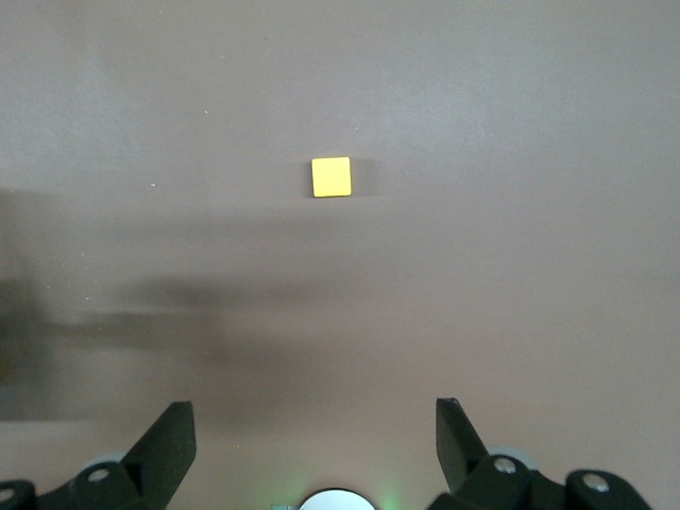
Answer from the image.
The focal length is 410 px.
Q1. In the tool frame, where vertically is the block at column 330, row 176 compared with the gripper's line of pointing?
A1. 121 millimetres up.

Q2. Along the approach direction, how far is the block at column 330, row 176 past the fingertips?
A2. That'd be 411 millimetres.

